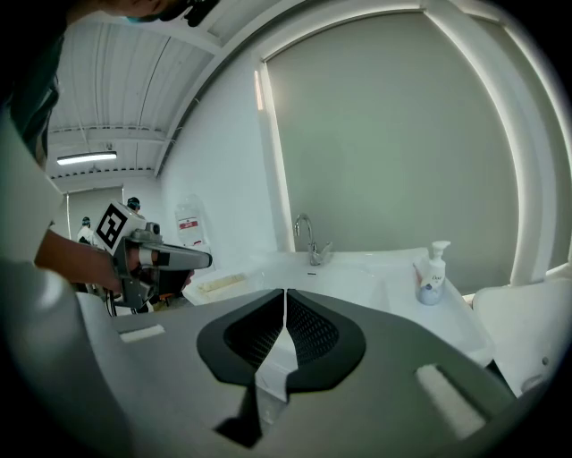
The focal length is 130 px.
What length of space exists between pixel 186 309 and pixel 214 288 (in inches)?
23.19

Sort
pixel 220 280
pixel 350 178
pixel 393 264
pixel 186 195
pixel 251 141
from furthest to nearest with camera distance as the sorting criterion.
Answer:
pixel 186 195 > pixel 251 141 > pixel 350 178 > pixel 220 280 > pixel 393 264

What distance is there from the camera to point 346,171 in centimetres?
68.1

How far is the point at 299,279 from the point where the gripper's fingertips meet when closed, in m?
0.545

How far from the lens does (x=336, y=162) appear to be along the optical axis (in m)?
0.700

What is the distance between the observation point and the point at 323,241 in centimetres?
81.6

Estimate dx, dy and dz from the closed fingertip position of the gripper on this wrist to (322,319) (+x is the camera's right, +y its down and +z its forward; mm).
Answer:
(26, 0, -42)

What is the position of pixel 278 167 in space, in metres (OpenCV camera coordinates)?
(-0.063, -0.390, 0.884)

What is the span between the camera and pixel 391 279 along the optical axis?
397 mm

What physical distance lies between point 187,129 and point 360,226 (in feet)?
8.014

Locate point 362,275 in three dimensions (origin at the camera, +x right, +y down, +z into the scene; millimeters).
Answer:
(301, 207, 484)

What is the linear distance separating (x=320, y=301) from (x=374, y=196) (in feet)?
2.359

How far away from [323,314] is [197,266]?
0.644 ft

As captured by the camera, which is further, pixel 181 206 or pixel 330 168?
pixel 181 206

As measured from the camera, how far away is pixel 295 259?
2.367 feet

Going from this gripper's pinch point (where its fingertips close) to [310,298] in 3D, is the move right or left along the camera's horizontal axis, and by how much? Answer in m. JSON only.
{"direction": "right", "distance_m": 0.023}

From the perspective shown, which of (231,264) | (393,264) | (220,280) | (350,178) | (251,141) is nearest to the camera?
(393,264)

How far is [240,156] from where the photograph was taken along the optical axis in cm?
87.5

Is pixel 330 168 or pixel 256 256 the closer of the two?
pixel 330 168

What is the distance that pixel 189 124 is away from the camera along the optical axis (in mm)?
1382

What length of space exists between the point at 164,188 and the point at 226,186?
282.3cm

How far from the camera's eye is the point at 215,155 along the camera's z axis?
1054 mm

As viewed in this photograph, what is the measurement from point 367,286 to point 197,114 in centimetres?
230.5

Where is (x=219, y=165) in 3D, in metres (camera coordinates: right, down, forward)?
(-0.589, -0.514, 1.039)

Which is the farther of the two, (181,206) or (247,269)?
(181,206)

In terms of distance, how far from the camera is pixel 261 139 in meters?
0.758

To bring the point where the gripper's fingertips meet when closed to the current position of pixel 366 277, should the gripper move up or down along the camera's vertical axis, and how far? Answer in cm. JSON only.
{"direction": "down", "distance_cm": 15.7}
